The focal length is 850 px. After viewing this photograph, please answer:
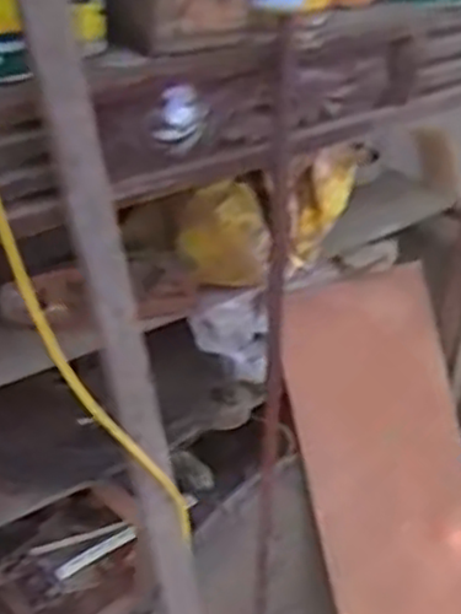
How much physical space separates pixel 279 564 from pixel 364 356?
39.8 centimetres

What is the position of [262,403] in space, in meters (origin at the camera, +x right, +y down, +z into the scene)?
(0.053, 0.161, 1.407)

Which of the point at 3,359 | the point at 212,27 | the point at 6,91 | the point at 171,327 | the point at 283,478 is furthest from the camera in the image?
the point at 283,478

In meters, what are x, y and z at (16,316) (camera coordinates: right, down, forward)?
(-0.290, 0.014, 1.158)

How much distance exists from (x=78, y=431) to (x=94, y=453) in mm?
72

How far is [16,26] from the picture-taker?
85.8 centimetres

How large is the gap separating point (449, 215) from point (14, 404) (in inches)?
32.85

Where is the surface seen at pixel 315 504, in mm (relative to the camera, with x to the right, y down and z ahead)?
(148, 344, 1455)

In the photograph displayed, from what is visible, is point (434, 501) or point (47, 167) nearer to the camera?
point (47, 167)

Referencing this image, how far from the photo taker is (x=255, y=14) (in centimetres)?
103.5

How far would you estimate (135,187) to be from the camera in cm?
103.8

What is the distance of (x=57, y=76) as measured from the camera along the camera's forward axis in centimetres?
87.8

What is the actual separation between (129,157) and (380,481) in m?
0.81

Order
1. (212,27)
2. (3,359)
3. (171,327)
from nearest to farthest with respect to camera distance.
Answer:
(212,27)
(3,359)
(171,327)

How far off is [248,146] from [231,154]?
2.8 centimetres

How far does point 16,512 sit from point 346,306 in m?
0.65

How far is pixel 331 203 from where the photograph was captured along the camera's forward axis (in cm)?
126.7

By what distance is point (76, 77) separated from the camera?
891 millimetres

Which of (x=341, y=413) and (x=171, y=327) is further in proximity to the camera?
(x=341, y=413)

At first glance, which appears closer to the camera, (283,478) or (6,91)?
(6,91)

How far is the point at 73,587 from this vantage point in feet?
4.42

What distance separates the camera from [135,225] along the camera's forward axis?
1244 millimetres

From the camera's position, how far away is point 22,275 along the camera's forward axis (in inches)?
37.72
